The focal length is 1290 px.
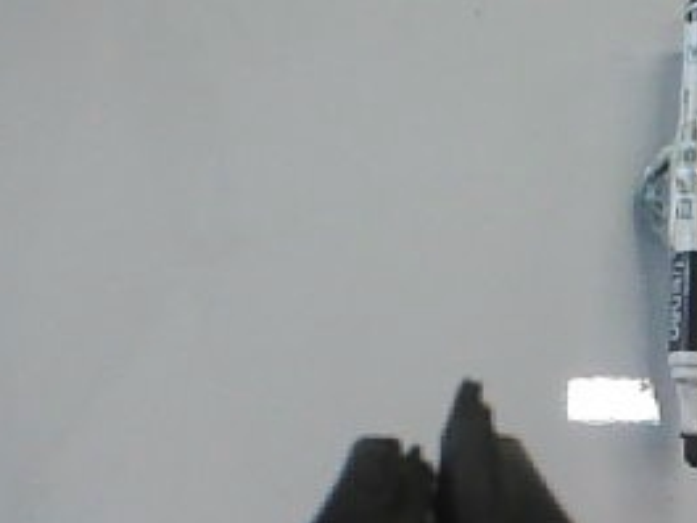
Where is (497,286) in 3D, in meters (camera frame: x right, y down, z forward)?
(0.044, 0.007, 0.376)

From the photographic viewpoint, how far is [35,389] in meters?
0.382

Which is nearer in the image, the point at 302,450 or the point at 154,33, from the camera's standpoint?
the point at 302,450

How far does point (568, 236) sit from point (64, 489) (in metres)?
0.162

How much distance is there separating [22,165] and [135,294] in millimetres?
53

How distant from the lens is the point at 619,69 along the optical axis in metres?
0.386

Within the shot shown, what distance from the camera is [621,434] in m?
0.365

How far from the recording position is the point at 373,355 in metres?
0.376

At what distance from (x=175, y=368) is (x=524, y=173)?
0.384ft

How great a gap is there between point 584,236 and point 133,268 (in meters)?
0.133

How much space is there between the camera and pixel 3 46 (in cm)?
40.4

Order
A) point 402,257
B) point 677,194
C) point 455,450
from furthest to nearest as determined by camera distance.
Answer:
1. point 402,257
2. point 677,194
3. point 455,450

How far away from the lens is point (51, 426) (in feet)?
1.247

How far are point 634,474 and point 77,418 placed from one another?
0.160m

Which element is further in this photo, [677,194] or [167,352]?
[167,352]

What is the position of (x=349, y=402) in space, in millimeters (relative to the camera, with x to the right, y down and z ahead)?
(1, 41, 374)

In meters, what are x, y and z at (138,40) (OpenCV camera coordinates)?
(-0.064, -0.068, 0.401)

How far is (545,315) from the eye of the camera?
37.4 centimetres

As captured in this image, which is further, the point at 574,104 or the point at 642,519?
the point at 574,104

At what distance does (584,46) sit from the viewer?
38.9 centimetres

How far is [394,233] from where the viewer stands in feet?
1.255

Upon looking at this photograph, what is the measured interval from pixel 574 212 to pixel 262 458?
0.378ft

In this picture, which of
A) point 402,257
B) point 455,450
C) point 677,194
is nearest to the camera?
point 455,450
